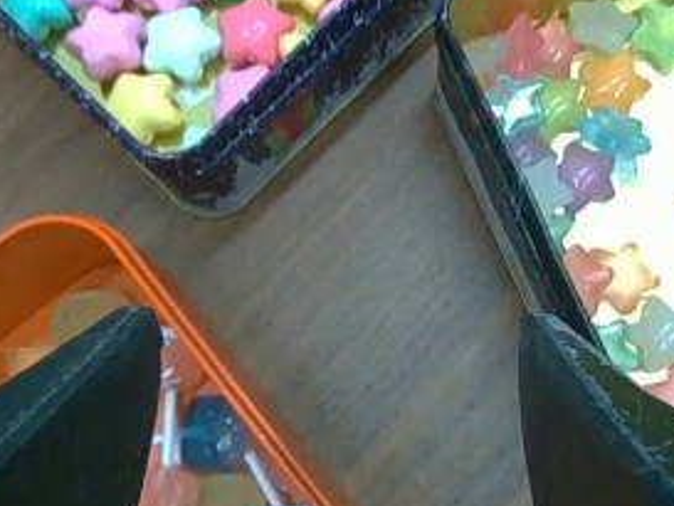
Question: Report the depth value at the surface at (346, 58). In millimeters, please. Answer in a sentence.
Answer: The distance between the lens and the surface at (346, 58) is 267 mm.

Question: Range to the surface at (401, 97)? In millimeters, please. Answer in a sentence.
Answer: Looking through the camera, the surface at (401, 97) is about 297 mm away.

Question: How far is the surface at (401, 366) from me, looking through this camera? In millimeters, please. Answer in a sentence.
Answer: In camera coordinates, the surface at (401, 366) has a depth of 278 mm.

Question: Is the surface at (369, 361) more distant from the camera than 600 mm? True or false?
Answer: false

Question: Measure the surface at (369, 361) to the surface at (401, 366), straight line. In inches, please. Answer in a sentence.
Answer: The surface at (369, 361) and the surface at (401, 366) are 0.4 in apart.

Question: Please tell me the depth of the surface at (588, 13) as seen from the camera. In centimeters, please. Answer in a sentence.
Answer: From the viewpoint of this photo, the surface at (588, 13) is 28.6 cm away.

